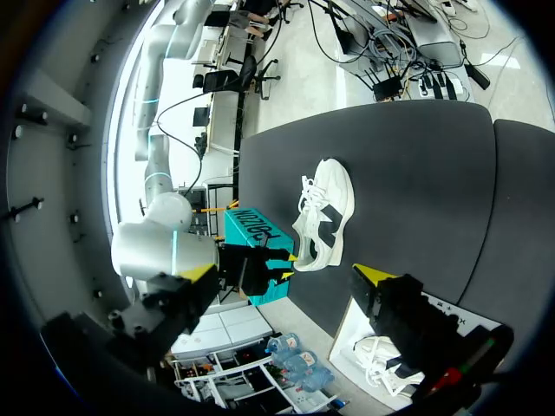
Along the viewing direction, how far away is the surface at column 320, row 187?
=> about 0.43 metres
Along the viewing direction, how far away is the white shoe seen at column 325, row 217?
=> about 0.41 metres
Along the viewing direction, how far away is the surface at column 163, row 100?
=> about 2.33 metres
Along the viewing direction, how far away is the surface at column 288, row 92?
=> about 1.91 metres
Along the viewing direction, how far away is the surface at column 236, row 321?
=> about 2.75 metres
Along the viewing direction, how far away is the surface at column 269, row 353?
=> about 2.14 metres
